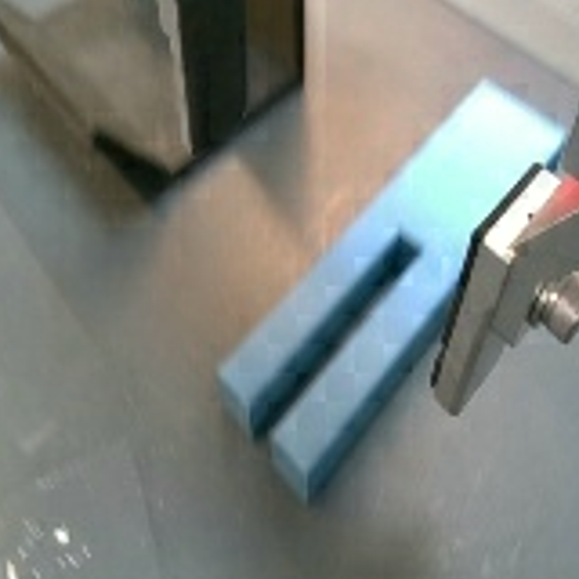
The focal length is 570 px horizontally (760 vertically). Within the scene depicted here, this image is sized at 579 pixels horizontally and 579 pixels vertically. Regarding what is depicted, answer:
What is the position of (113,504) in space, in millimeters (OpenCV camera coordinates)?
(-54, 50, 171)

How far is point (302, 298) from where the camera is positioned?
0.19 metres

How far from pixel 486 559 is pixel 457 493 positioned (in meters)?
0.02

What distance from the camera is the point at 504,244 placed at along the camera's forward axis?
105 millimetres

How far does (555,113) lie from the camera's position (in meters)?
0.26

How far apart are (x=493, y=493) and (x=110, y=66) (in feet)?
0.71

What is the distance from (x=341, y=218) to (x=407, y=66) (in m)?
0.08

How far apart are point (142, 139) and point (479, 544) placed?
17.5 cm

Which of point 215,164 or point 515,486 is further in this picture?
point 215,164

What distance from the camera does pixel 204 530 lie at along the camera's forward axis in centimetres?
16.6

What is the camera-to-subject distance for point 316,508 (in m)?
0.17

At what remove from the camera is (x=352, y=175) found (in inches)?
9.47

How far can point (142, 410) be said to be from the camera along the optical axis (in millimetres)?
187

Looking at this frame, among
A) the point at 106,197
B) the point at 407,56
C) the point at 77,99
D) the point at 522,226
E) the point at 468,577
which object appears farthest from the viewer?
the point at 407,56

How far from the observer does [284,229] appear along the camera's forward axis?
0.23 m

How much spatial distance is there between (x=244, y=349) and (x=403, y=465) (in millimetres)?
57

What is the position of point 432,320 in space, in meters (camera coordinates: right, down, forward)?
(0.047, 0.008, 0.188)

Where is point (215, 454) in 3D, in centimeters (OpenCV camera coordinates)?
(-2.4, 4.0, 17.9)

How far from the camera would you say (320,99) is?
0.27 metres

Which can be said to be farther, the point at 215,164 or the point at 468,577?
the point at 215,164

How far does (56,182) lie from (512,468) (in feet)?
0.65

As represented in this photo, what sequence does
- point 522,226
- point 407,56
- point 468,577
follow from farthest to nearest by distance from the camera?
point 407,56, point 468,577, point 522,226

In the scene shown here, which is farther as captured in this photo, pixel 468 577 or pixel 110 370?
pixel 110 370
